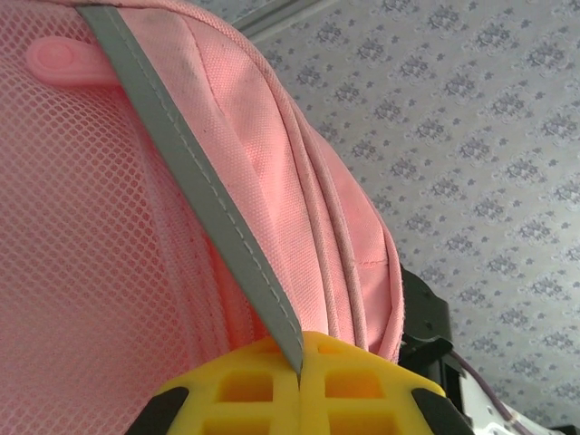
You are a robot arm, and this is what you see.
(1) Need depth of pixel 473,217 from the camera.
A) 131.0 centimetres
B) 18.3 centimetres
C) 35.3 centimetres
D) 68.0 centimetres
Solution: D
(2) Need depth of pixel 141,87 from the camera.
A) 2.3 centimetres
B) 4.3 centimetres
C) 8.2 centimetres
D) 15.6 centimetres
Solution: C
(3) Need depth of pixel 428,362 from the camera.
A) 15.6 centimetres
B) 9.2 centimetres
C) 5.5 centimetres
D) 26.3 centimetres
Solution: D
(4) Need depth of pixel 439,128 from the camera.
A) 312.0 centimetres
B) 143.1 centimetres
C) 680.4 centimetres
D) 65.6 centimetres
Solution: D
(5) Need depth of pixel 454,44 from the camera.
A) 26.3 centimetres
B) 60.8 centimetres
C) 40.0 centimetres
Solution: B
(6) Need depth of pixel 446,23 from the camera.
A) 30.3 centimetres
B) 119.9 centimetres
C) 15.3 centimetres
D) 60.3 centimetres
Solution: D
